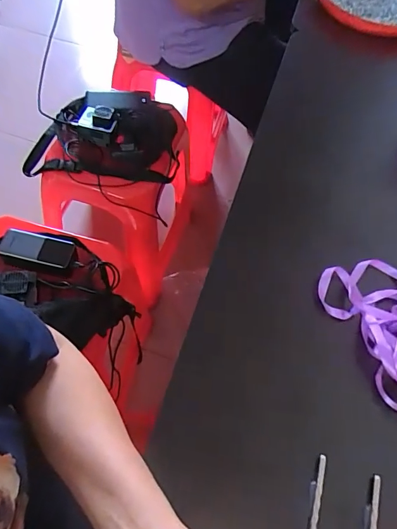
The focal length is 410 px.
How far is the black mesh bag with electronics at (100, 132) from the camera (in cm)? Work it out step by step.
Opposite edges: (25, 159), (177, 167)
True size ≈ 35.6 cm
Size in pixels = √((177 - 25)² + (167 - 159)²) = 152 px
Distance = focal length × true size / size in pixels = 410 × 35.6 / 152 = 96.0 cm
